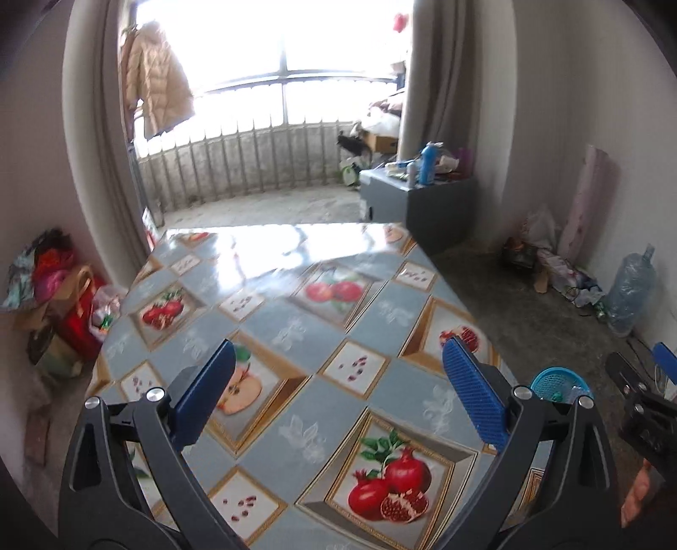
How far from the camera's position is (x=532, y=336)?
0.848 metres

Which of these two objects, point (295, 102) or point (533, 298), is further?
point (295, 102)

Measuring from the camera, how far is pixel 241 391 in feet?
0.882

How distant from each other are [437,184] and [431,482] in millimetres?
1154

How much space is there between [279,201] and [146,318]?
1852 millimetres

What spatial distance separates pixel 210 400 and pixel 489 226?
5.183 ft

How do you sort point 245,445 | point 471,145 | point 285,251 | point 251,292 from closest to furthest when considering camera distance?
point 245,445 → point 251,292 → point 285,251 → point 471,145

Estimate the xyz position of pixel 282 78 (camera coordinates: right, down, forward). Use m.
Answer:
(-0.496, -1.667, 1.771)

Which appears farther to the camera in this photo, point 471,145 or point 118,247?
point 471,145

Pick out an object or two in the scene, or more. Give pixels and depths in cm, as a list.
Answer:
- fruit-patterned tablecloth (296,296): 40.5 cm

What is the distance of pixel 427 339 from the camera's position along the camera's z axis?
32.7 centimetres

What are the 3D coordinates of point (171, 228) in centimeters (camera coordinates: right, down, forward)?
(-139.4, -34.2, 181.1)

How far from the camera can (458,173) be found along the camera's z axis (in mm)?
1203

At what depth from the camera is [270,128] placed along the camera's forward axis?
6.661 ft

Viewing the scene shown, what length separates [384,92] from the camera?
2.005 m

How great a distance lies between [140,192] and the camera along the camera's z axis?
1343mm

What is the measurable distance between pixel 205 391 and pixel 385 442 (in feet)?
0.702

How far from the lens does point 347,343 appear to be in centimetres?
32.8
